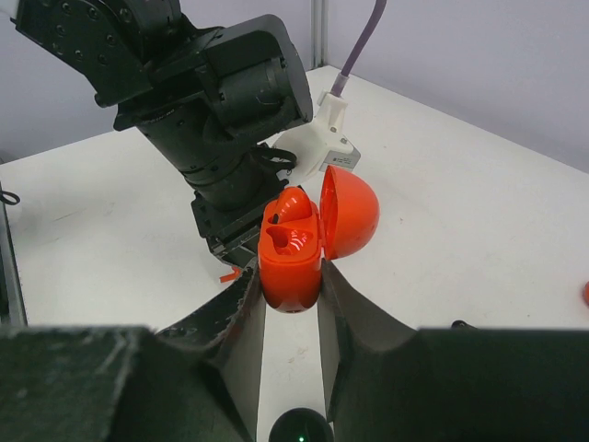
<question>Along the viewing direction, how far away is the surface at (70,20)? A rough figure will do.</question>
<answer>It's 19 cm away.</answer>
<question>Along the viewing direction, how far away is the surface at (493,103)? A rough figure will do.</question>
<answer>It's 61 cm away.</answer>
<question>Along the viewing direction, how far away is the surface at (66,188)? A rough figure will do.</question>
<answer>It's 52 cm away.</answer>
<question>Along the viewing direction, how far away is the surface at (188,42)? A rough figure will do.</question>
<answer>It's 24 cm away.</answer>
